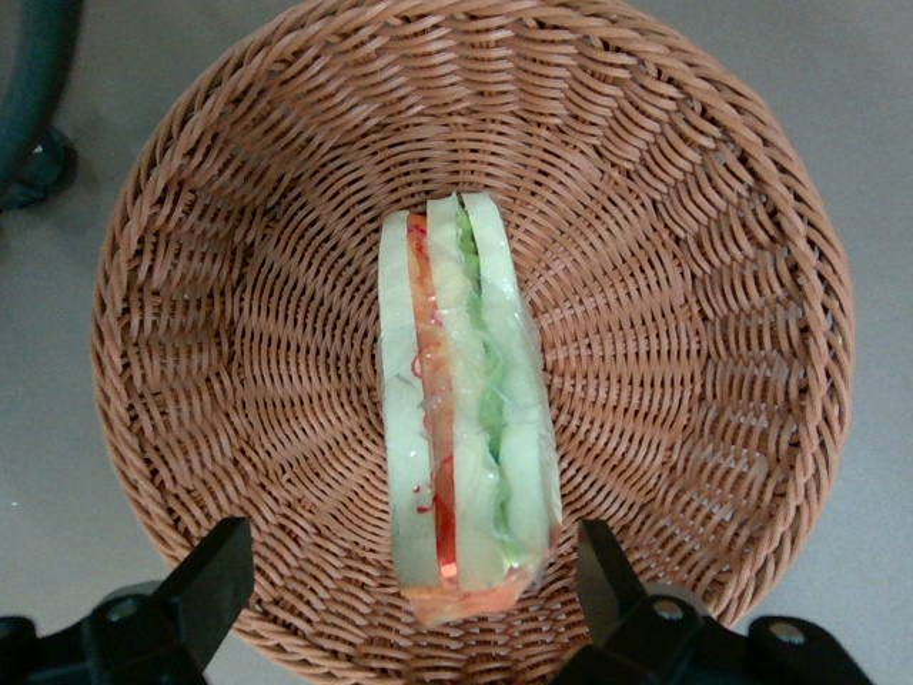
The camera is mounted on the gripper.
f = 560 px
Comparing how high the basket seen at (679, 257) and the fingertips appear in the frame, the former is higher.
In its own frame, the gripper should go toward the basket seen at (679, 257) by 4.2 inches right and 3.1 inches up.
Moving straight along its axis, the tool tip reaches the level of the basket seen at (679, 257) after 3.4 inches.
